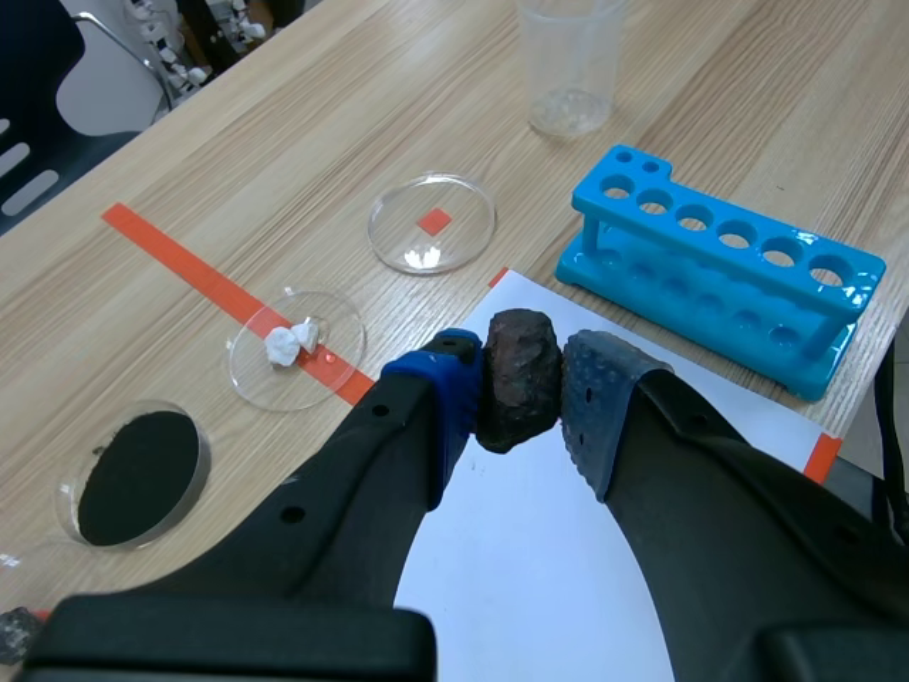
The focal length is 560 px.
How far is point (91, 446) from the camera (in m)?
0.35
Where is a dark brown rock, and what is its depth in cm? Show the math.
Pixel: (521, 355)
Endpoints: (516, 444), (528, 309)
Size in pixels = sqrt((528 - 516)**2 + (444 - 309)**2) = 136 px
Actual size ~ 3.1 cm
Distance from the camera = focal length * actual size / size in pixels = 560 * 3.1 / 136 = 12.8 cm
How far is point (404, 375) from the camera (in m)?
0.10
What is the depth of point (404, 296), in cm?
37.5
